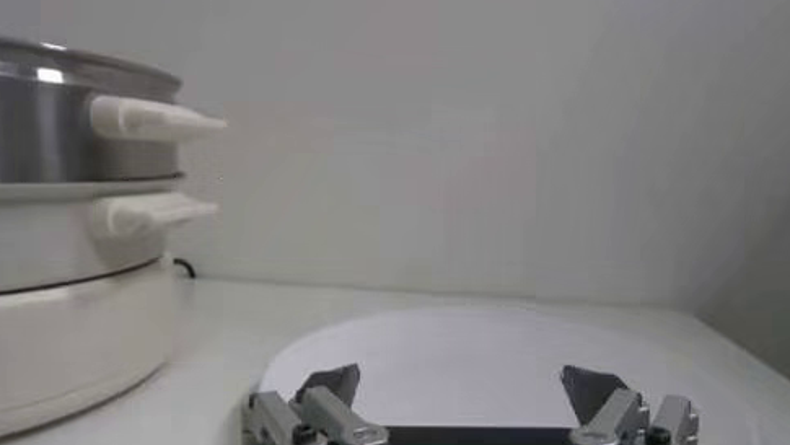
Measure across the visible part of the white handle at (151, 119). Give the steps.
Physical size ≈ 8.6 cm
Edges: (89, 116), (224, 123)
Size in pixels = √((224 − 89)² + (123 − 116)²) = 135 px
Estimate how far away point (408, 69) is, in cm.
63.7
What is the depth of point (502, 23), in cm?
62.3
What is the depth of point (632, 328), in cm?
59.2
